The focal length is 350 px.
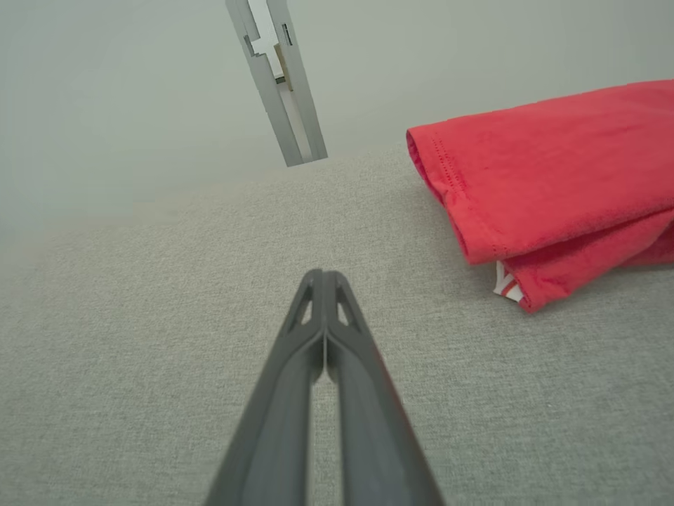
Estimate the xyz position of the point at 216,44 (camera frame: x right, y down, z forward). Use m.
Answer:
(-0.222, -0.385, 0.614)

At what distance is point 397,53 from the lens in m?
0.62

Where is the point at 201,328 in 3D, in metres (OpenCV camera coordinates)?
(-0.098, 0.055, 0.243)

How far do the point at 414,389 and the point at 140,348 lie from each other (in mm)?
195

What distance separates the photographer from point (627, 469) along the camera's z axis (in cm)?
14.1

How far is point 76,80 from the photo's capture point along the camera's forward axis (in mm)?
643

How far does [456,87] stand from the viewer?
659 mm

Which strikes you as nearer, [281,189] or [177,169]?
[281,189]

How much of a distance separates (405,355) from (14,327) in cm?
36.9

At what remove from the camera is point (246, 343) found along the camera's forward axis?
0.738ft

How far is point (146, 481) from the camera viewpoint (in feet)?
0.58

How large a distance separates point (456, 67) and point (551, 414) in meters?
0.64

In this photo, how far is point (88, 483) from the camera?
0.18m

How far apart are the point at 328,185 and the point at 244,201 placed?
10.1 centimetres

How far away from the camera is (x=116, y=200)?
81.8cm

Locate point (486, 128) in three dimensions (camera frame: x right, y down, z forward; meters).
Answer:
(0.104, -0.087, 0.248)

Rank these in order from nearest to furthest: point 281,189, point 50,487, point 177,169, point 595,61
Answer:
point 50,487
point 281,189
point 595,61
point 177,169

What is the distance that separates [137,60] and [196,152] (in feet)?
0.66

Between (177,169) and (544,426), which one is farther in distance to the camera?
(177,169)

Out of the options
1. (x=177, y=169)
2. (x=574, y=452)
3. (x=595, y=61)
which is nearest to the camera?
(x=574, y=452)

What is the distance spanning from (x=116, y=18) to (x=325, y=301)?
770 millimetres

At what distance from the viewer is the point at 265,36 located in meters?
0.61
